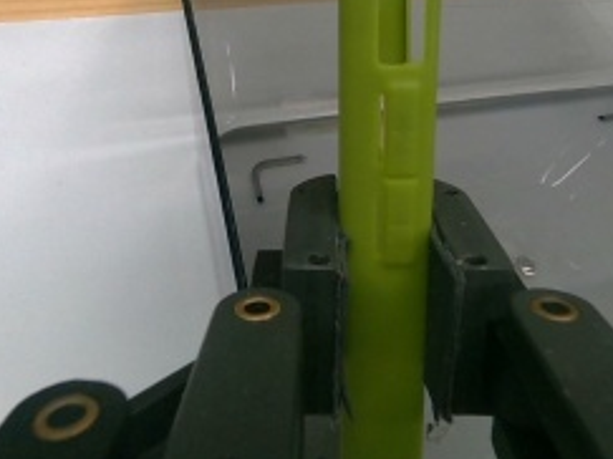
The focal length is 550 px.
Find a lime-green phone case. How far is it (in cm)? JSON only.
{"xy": [389, 104], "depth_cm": 8.5}
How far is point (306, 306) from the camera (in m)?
0.080
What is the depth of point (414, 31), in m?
0.083
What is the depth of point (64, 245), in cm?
18.9
